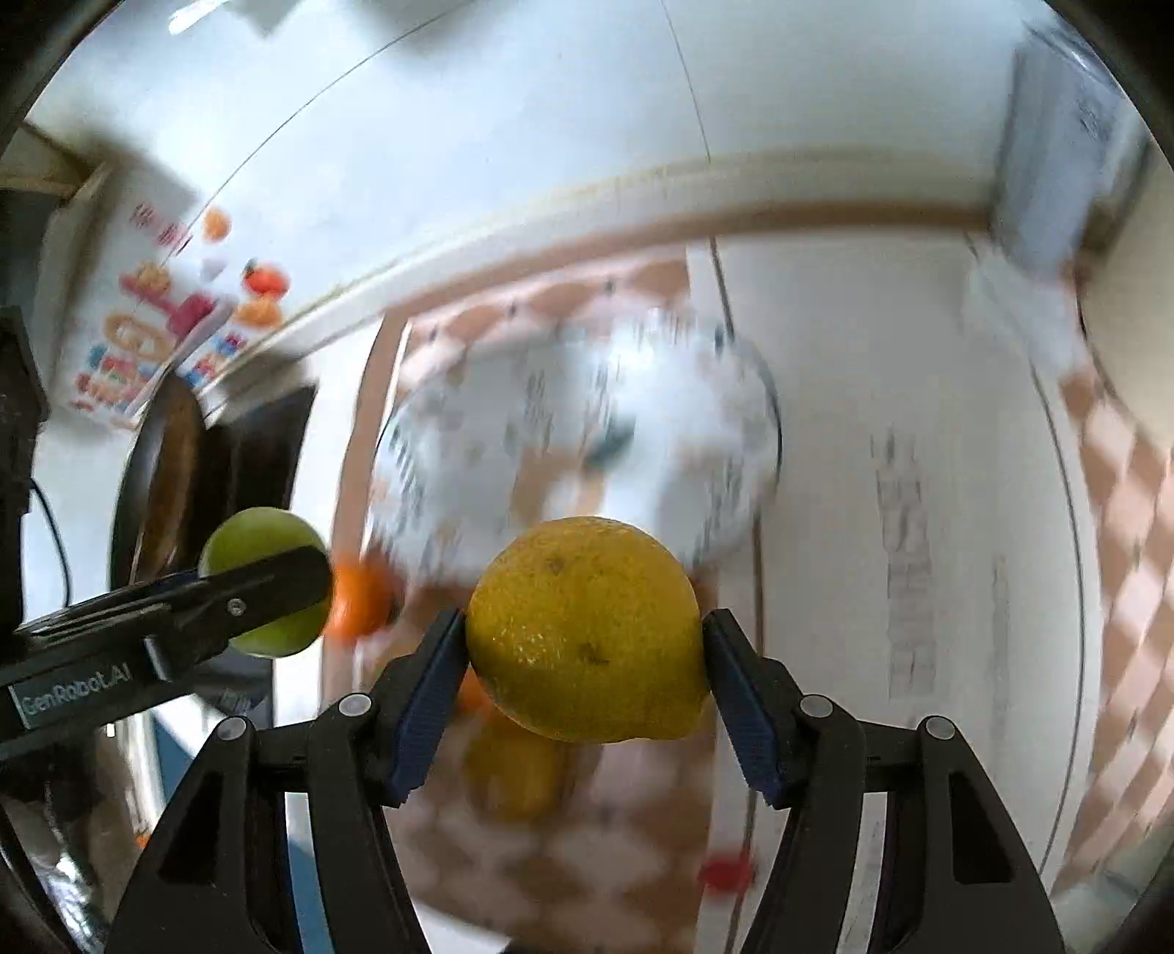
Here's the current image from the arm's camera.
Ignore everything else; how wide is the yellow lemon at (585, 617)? 56 millimetres
